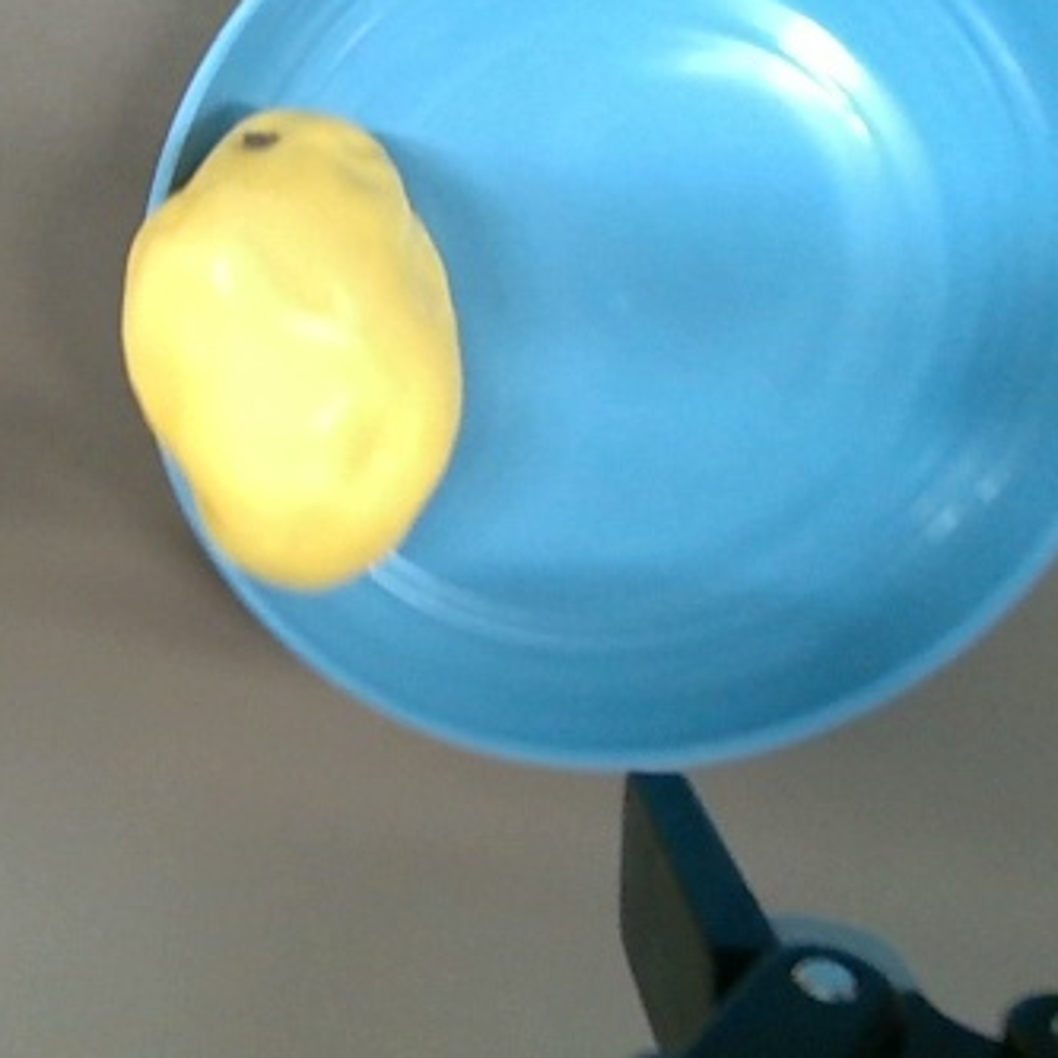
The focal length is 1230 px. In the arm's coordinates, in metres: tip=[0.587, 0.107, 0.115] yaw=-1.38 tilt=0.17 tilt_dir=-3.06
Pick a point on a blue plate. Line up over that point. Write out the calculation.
Blue plate: at (760, 115)
Spot straight below the gripper: (298, 581)
Offset right in the image ≈ 0.095 m
Offset up in the image ≈ 0.078 m
Image right, in the arm's axes = (cos(yaw), sin(yaw)) = (cos(-1.38), sin(-1.38)) = (0.190, -0.982)
Image up, in the arm's axes = (-sin(yaw), cos(yaw)) = (0.982, 0.190)
Move = offset right × image right + offset up × image up = 0.095 × (0.190, -0.982) + 0.078 × (0.982, 0.190) = (0.095, -0.078) m
New position = tip + move = (0.587, 0.107) + (0.095, -0.078) = (0.682, 0.029) m
Distance to move = √(0.095² + (-0.078)²) = 0.123 m
Lined up before moving (within 0.02 m)? 0.123 ≥ 0.02, so no
